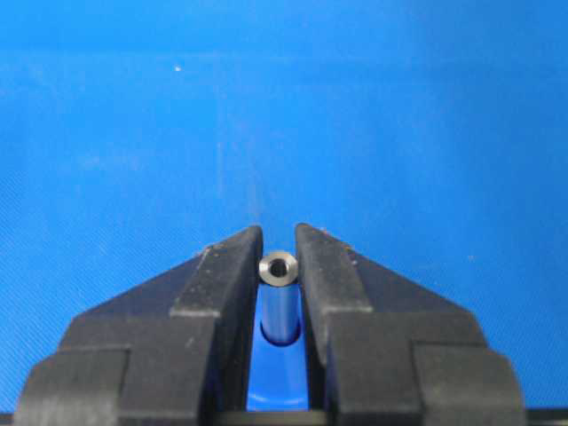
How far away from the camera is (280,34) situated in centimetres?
31.9

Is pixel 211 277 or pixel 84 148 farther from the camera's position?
pixel 84 148

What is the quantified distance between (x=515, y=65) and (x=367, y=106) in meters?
0.097

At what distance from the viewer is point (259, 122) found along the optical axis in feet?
0.939

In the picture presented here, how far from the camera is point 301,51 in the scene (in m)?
0.314

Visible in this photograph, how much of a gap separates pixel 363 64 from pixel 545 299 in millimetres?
152

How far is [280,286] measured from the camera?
0.492 feet

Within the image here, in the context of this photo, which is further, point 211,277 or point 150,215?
point 150,215

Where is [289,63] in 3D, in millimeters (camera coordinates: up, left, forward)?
(84, -5, 309)

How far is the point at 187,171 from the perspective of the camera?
0.268 metres

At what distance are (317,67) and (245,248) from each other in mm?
203

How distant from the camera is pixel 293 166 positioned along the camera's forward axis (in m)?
0.276

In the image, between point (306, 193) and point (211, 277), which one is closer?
point (211, 277)

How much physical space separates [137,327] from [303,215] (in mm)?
185

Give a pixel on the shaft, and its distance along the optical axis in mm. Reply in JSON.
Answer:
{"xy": [280, 269], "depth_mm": 154}

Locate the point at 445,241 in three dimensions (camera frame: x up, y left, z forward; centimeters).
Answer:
(-0.9, -7.6, 26.5)

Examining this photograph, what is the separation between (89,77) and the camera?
0.947ft

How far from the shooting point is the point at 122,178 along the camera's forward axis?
0.262m
